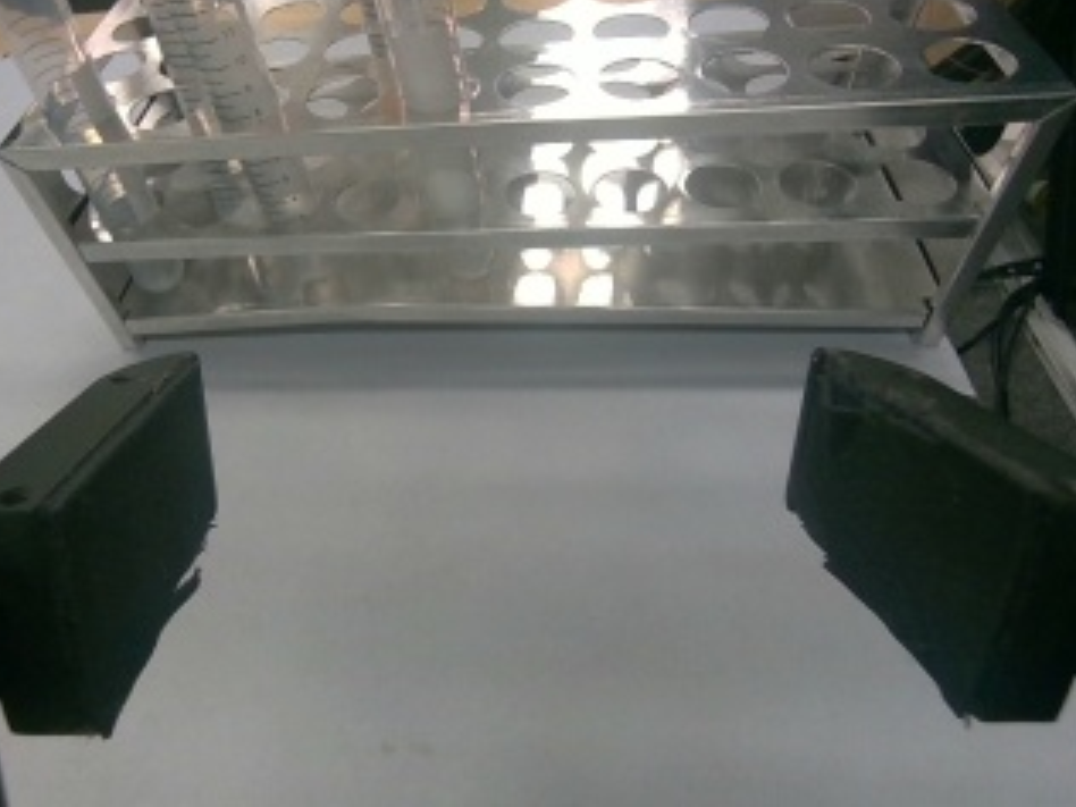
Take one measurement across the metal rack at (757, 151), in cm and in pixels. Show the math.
Real size ≈ 24.5 cm
Edges: (5, 166), (1036, 166)
Apparent size = 1036 − 5 = 1031 px
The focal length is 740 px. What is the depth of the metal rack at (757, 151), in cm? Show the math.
Distance = focal length × real size / apparent size = 740 × 24.5 / 1031 = 17.6 cm
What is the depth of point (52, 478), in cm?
7.0
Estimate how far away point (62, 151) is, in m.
0.18
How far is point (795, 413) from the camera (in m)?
0.20
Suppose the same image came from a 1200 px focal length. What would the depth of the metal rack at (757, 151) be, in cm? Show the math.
Distance = focal length × real size / apparent size = 1200 × 24.5 / 1031 = 28.5 cm
